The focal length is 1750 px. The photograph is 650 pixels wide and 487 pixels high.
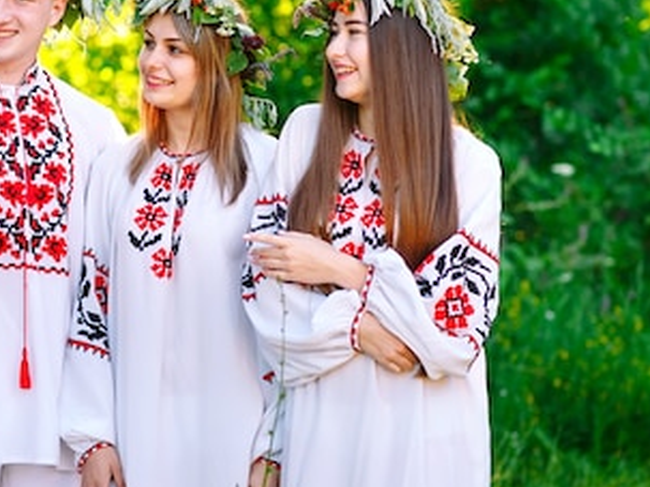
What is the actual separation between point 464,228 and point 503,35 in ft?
13.5

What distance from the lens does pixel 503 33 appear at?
8.17 m

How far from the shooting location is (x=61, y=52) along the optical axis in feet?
23.0

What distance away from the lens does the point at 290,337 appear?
13.4 feet

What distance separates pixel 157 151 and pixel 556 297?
300 centimetres

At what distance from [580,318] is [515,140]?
1423mm

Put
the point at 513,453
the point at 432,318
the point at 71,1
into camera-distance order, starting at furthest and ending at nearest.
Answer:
the point at 513,453 → the point at 71,1 → the point at 432,318

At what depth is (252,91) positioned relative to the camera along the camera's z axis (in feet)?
15.3

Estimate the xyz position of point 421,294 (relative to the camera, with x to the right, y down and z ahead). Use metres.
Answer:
(0.22, 0.12, 4.03)

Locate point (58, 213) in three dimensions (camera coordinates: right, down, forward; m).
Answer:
(-0.70, -0.08, 4.57)

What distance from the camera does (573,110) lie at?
8.08m

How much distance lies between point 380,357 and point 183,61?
36.9 inches

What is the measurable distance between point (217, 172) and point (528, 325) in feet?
8.70

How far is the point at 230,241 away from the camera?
439cm

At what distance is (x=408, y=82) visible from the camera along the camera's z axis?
413cm

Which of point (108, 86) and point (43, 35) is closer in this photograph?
point (43, 35)

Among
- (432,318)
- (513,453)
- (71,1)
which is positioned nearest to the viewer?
(432,318)

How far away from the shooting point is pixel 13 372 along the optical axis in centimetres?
447

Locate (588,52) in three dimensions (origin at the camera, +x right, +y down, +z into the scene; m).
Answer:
(1.21, -0.88, 8.10)

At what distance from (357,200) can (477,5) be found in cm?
429

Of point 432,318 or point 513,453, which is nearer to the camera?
point 432,318

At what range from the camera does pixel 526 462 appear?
20.7 feet

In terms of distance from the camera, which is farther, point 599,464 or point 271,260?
point 599,464
